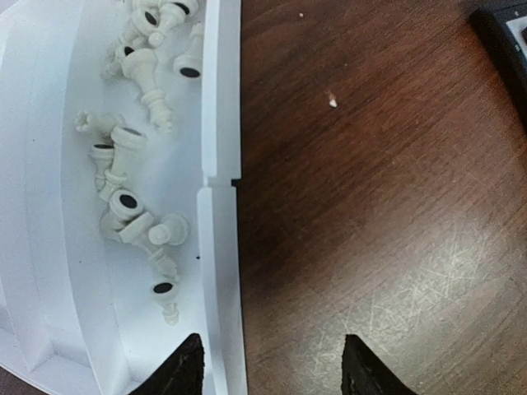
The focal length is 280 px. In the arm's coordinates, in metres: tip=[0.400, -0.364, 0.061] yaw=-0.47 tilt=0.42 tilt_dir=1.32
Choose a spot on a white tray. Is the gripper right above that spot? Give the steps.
White tray: pixel (83, 328)
Where the gripper would land: (281, 307)
Offset right in the image ~ -0.107 m
Offset up in the image ~ -0.016 m
Image right, in the arm's axes = (cos(yaw), sin(yaw)) = (cos(-0.47), sin(-0.47)) = (0.892, -0.453)
Image up, in the arm's axes = (-sin(yaw), cos(yaw)) = (0.453, 0.892)
Move = offset right * image right + offset up * image up = -0.107 * (0.892, -0.453) + (-0.016) * (0.453, 0.892) = (-0.103, 0.034) m
Target = tip + move = (0.400, -0.364) + (-0.103, 0.034) = (0.297, -0.330) m
Distance to move = sqrt((-0.103)**2 + 0.034**2) = 0.108 m
Lined up (within 0.02 m)? 0.108 >= 0.02, so no
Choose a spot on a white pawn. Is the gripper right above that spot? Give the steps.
White pawn: pixel (187, 63)
Where the gripper would land: (281, 307)
Offset right in the image ~ -0.045 m
Offset up in the image ~ 0.122 m
Image right, in the arm's axes = (cos(yaw), sin(yaw)) = (cos(-0.47), sin(-0.47)) = (0.892, -0.453)
Image up, in the arm's axes = (-sin(yaw), cos(yaw)) = (0.453, 0.892)
Move = offset right * image right + offset up * image up = -0.045 * (0.892, -0.453) + 0.122 * (0.453, 0.892) = (0.015, 0.129) m
Target = tip + move = (0.400, -0.364) + (0.015, 0.129) = (0.415, -0.235) m
Distance to move = sqrt(0.015**2 + 0.129**2) = 0.130 m
Lined up (within 0.02 m)? 0.130 >= 0.02, so no
